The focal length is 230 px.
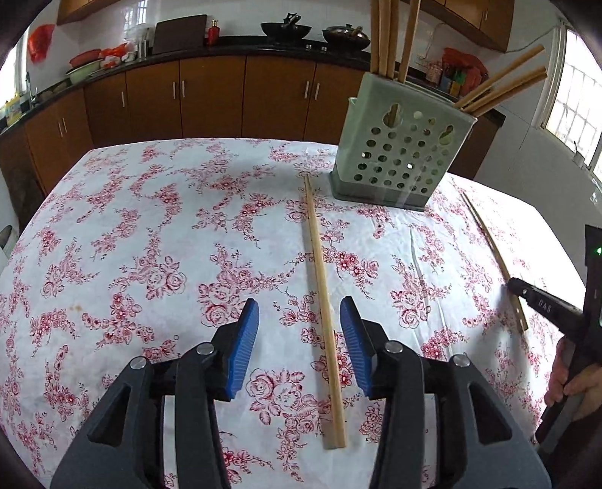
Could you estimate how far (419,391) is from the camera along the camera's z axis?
53 mm

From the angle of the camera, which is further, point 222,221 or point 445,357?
point 222,221

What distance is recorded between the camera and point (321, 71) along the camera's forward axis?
3.356 feet

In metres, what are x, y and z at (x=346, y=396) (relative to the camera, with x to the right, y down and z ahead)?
(0.029, 0.097, 0.124)

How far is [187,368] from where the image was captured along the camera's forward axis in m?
0.07

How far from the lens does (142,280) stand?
0.15 meters

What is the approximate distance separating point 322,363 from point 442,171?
242mm

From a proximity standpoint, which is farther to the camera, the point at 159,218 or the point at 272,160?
the point at 272,160

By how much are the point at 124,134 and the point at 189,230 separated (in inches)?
61.95

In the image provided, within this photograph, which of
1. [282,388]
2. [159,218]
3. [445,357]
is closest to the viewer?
[282,388]

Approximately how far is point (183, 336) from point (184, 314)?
0.02m

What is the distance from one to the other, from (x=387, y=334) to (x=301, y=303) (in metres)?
0.07

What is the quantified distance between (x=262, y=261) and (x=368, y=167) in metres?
0.15

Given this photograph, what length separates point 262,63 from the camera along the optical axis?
957 mm

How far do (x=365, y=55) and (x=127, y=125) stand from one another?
180.9cm

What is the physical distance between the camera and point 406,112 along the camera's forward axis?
17.6 centimetres

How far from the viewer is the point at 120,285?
14.4cm

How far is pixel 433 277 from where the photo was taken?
0.20 m

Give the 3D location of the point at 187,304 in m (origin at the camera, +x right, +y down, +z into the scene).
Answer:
(-0.081, 0.043, 0.149)

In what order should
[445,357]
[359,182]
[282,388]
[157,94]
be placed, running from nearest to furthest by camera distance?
[282,388] < [445,357] < [359,182] < [157,94]

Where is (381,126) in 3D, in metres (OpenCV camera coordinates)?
(0.076, -0.111, 0.191)

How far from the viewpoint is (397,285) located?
190 mm

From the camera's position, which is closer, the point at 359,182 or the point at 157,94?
the point at 359,182
